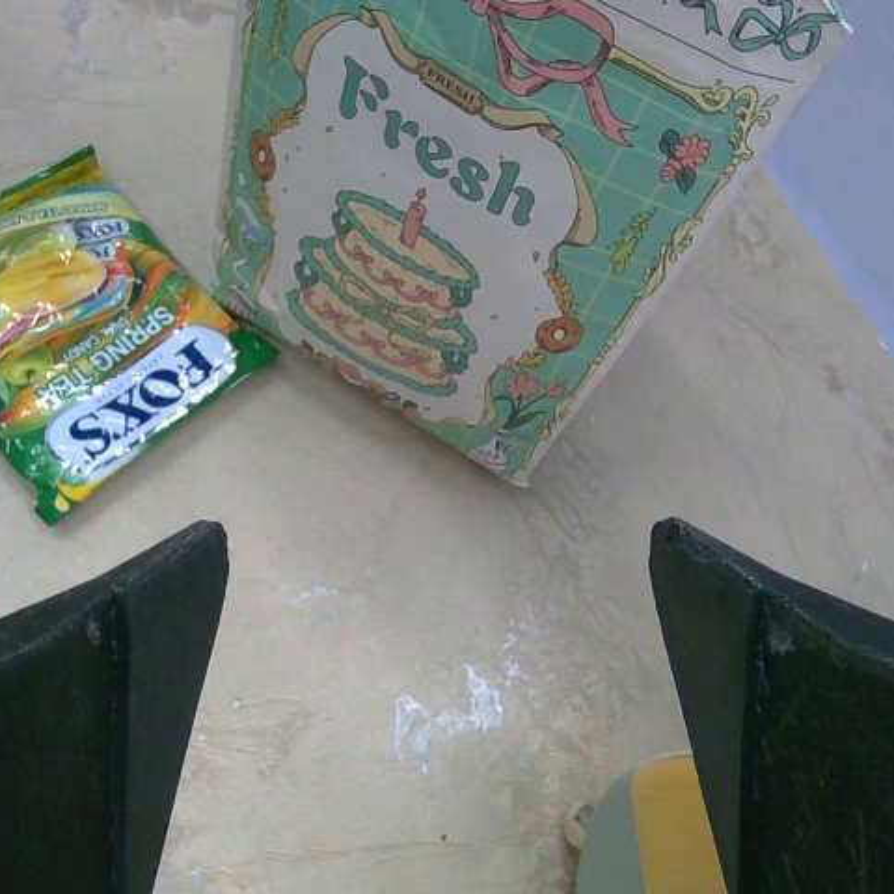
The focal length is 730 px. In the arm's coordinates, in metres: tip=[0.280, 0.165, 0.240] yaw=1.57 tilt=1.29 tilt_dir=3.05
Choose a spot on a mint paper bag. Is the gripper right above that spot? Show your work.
Mint paper bag: pixel (474, 185)
Going straight down, the gripper lands at: (305, 660)
Error right in the picture ~ 0.034 m
Error up in the picture ~ 0.155 m
Picture right, in the arm's axes = (cos(yaw), sin(yaw)) = (cos(1.57), sin(1.57)) = (0.001, 1.000)
Picture up, in the arm's axes = (-sin(yaw), cos(yaw)) = (-1.000, 0.001)
Move = error right * picture right + error up * picture up = 0.034 * (0.001, 1.000) + 0.155 * (-1.000, 0.001) = (-0.155, 0.034) m
New position = tip + move = (0.280, 0.165) + (-0.155, 0.034) = (0.125, 0.199) m
Length of the move = sqrt((-0.155)**2 + 0.034**2) = 0.159 m
Lined up (within 0.02 m)? 0.159 >= 0.02, so no
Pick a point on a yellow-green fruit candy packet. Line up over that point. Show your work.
Yellow-green fruit candy packet: pixel (47, 308)
Going straight down, the gripper lands at: (305, 660)
Error right in the picture ~ -0.137 m
Error up in the picture ~ 0.156 m
Picture right, in the arm's axes = (cos(yaw), sin(yaw)) = (cos(1.57), sin(1.57)) = (0.001, 1.000)
Picture up, in the arm's axes = (-sin(yaw), cos(yaw)) = (-1.000, 0.001)
Move = error right * picture right + error up * picture up = -0.137 * (0.001, 1.000) + 0.156 * (-1.000, 0.001) = (-0.156, -0.137) m
New position = tip + move = (0.280, 0.165) + (-0.156, -0.137) = (0.124, 0.028) m
Length of the move = sqrt((-0.156)**2 + (-0.137)**2) = 0.208 m
Already lined up (within 0.02 m)? 0.208 >= 0.02, so no
